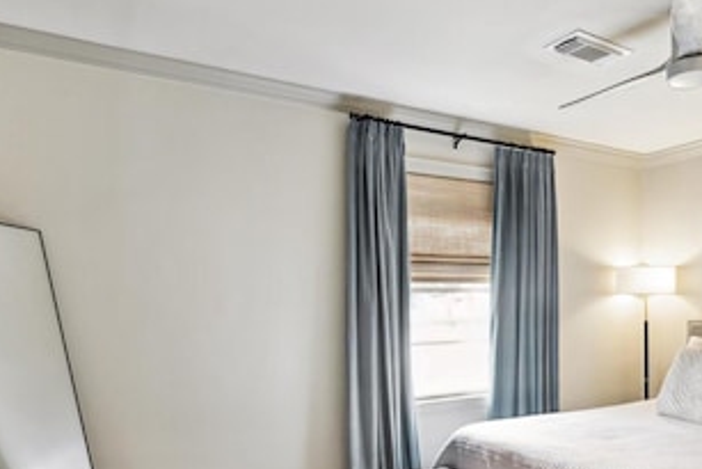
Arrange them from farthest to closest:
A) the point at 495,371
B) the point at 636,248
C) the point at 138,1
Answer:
the point at 636,248
the point at 495,371
the point at 138,1

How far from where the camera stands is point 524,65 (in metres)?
3.33

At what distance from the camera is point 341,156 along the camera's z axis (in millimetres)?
3989

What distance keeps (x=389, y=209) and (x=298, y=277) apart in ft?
2.28

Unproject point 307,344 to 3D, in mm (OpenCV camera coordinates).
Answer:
(-237, 650, 3785)

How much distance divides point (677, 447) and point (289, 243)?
7.73 feet

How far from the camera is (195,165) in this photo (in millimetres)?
3638

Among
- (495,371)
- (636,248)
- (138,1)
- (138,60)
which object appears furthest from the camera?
(636,248)

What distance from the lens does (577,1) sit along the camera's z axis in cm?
262

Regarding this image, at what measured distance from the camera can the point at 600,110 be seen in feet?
13.1

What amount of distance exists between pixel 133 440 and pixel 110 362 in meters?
0.41

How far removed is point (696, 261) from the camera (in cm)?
455

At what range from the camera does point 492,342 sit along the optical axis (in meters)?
4.31

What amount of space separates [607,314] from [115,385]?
3.54m

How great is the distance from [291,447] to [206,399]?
56 cm

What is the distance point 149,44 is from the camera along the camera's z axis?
342 cm

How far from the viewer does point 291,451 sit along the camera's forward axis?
3675 mm

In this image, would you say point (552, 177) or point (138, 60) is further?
point (552, 177)

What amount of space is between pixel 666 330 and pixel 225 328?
11.2 ft

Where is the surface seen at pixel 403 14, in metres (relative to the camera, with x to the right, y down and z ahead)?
(0.25, -0.93, 2.89)

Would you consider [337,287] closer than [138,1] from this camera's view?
No

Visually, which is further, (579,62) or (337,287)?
(337,287)

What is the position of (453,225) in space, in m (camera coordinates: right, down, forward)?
(0.71, -0.06, 4.34)
